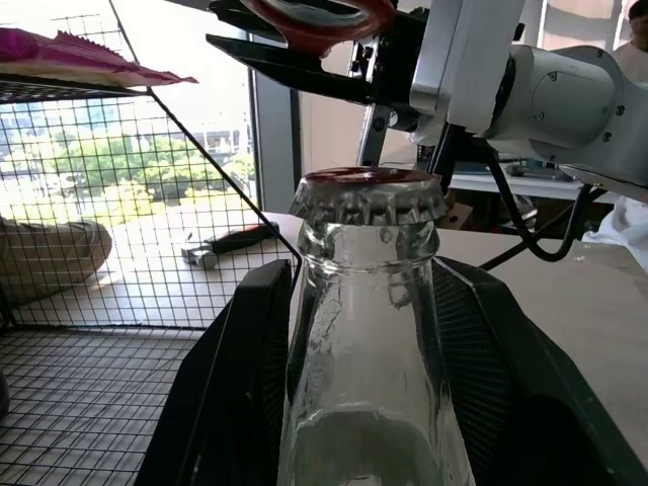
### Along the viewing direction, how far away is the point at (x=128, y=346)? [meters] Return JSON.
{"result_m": 0.343}

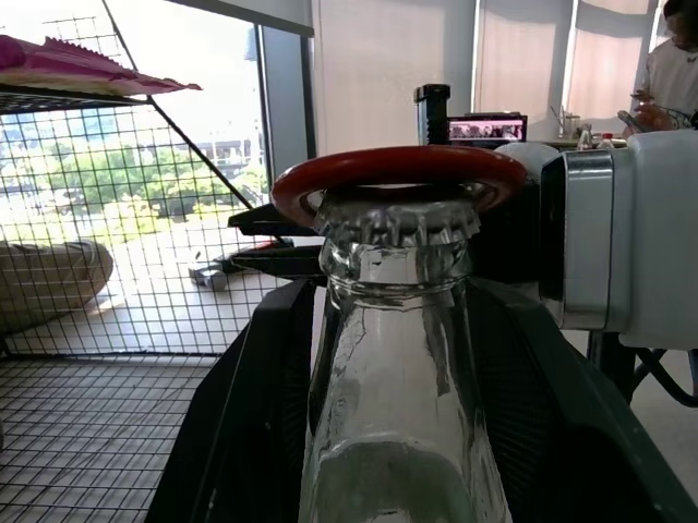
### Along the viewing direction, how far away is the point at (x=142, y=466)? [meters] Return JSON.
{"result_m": 0.248}

